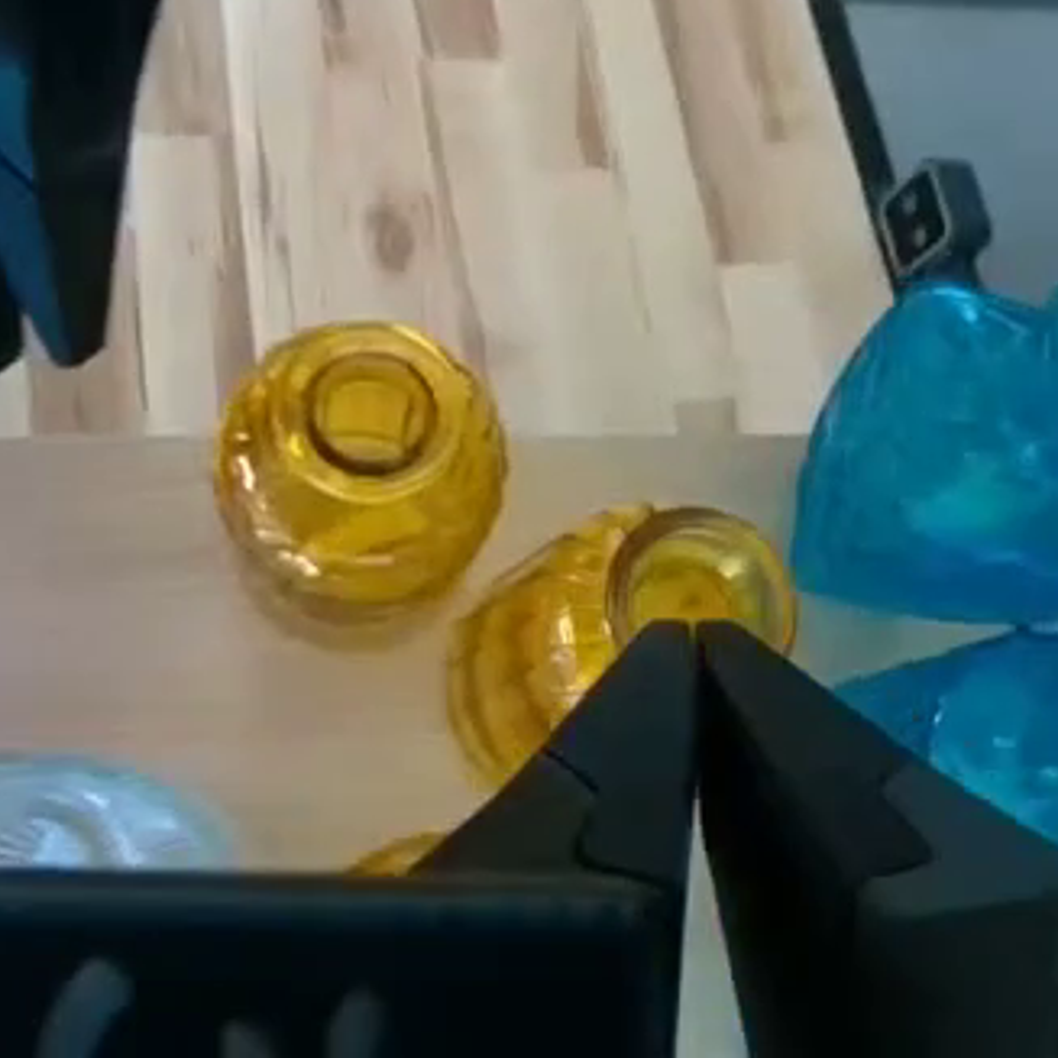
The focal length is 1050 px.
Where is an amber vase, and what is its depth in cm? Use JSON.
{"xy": [360, 457], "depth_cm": 19.6}
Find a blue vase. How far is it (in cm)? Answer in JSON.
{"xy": [1014, 422], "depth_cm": 22.5}
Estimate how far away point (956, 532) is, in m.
0.231
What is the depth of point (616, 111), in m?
0.535
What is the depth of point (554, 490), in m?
0.306
